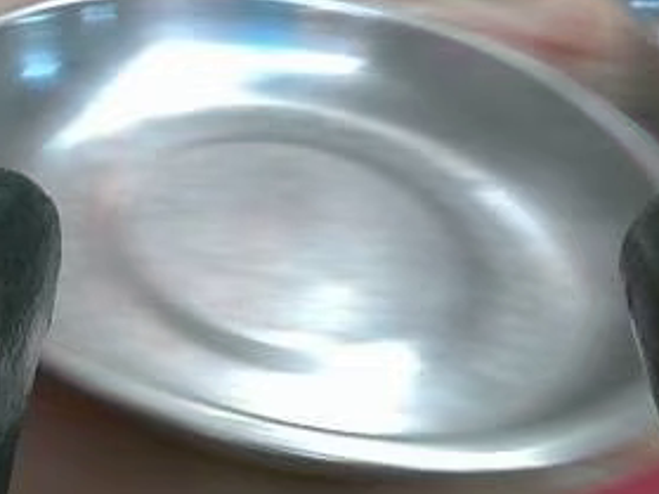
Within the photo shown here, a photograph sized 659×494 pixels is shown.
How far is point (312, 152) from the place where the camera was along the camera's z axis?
10.65 inches

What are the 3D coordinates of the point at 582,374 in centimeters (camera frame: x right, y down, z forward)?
(5.3, 2.6, 20.5)

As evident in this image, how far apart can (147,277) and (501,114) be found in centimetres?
12.0

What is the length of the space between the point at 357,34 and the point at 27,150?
10.9 cm

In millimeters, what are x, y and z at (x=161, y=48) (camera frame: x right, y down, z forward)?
(-48, -57, 272)

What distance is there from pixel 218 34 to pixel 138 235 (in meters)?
0.08

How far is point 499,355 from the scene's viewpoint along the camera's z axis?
214 millimetres

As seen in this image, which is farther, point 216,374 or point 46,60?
point 46,60

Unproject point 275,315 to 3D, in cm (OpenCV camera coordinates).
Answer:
(-1.2, 1.5, 21.5)

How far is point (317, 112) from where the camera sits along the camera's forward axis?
0.28 metres

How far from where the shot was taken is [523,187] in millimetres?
266

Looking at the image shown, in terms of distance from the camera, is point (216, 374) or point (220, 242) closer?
point (216, 374)

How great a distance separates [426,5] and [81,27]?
0.587 ft

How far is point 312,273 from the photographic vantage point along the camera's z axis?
23.0cm

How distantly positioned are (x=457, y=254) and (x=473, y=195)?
2.6 centimetres

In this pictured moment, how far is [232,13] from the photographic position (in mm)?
282

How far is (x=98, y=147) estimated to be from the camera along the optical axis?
9.69 inches

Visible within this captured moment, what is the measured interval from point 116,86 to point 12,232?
18.2cm

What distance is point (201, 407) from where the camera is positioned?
150mm

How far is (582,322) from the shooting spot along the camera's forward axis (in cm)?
22.4
